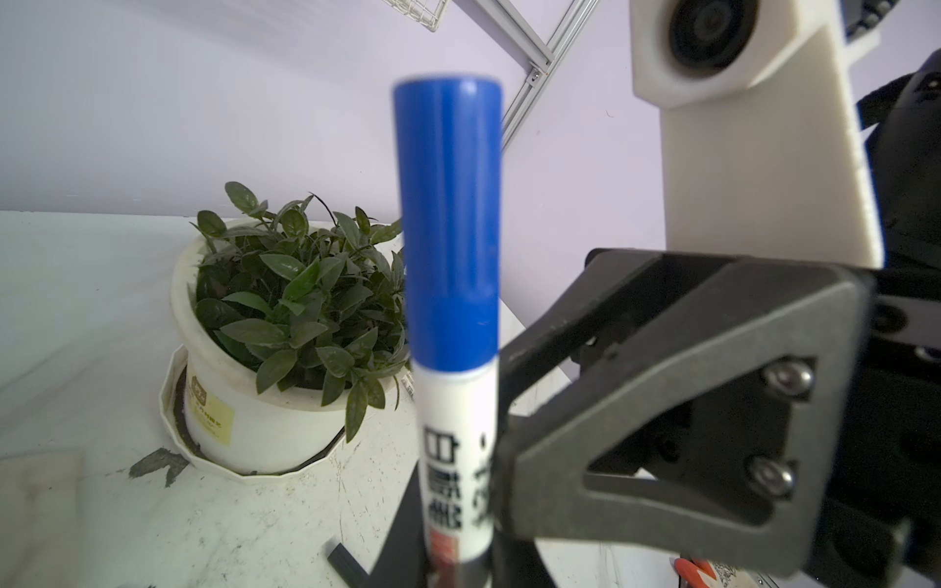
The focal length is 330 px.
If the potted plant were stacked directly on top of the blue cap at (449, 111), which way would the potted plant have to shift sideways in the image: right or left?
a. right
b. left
a
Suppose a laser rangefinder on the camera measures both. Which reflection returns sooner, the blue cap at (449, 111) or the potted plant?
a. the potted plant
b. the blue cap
b
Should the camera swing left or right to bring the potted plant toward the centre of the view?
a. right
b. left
b
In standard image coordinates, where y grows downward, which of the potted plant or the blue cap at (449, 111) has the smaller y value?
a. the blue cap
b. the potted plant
a
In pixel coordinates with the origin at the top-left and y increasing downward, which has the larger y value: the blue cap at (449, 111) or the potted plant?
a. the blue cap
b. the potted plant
b
